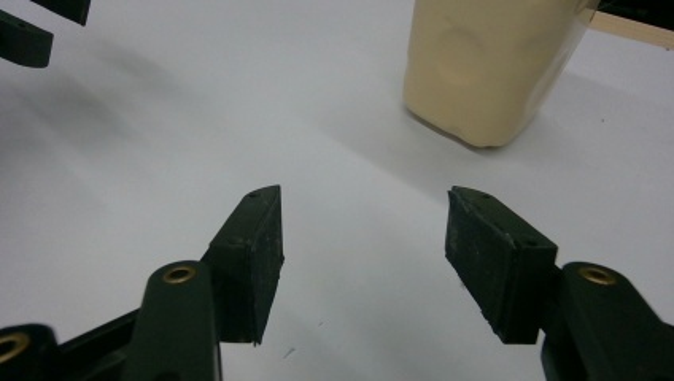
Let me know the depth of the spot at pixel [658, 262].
Its depth is about 18.4 cm.
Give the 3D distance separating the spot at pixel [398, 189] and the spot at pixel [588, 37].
Approximately 26.4 cm.
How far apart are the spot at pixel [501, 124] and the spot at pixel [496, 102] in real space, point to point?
About 1.9 cm.
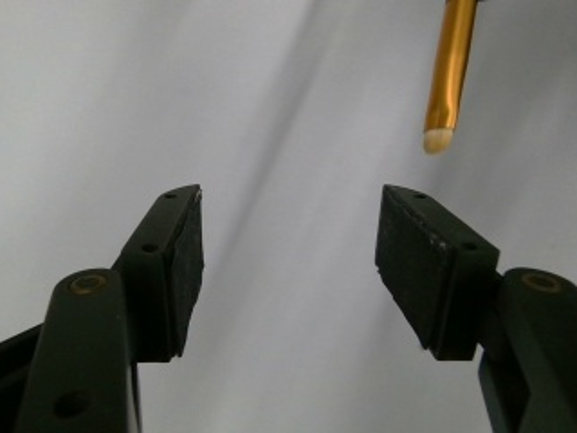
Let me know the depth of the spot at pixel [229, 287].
Its depth is about 18.6 cm.
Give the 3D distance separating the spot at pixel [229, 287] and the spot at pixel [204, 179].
Approximately 5.4 cm.
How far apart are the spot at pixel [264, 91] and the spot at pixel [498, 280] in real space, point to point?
About 14.7 cm.
